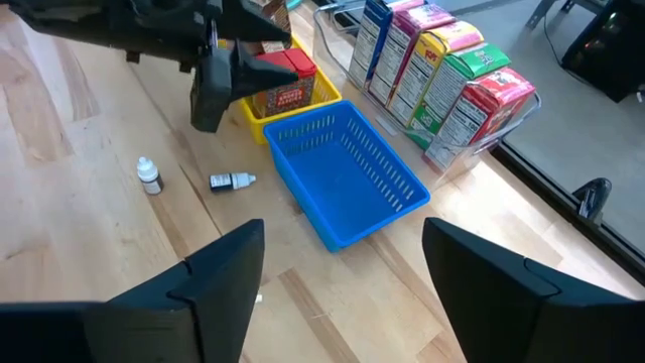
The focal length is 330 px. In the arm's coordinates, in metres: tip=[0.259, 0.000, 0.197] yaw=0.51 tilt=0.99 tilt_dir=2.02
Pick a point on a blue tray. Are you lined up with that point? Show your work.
Blue tray: at (343, 176)
Where the gripper would land, going straight down: (311, 345)
Offset right in the image ~ 0.033 m
Offset up in the image ~ 0.182 m
Image right, in the arm's axes = (cos(yaw), sin(yaw)) = (cos(0.51), sin(0.51)) = (0.873, 0.488)
Image up, in the arm's axes = (-sin(yaw), cos(yaw)) = (-0.488, 0.873)
Move = offset right * image right + offset up * image up = 0.033 * (0.873, 0.488) + 0.182 * (-0.488, 0.873) = (-0.060, 0.175) m
New position = tip + move = (0.259, 0.000) + (-0.060, 0.175) = (0.199, 0.175) m
Length of the move = sqrt((-0.060)**2 + 0.175**2) = 0.185 m
Lined up (within 0.02 m)? 0.185 >= 0.02, so no
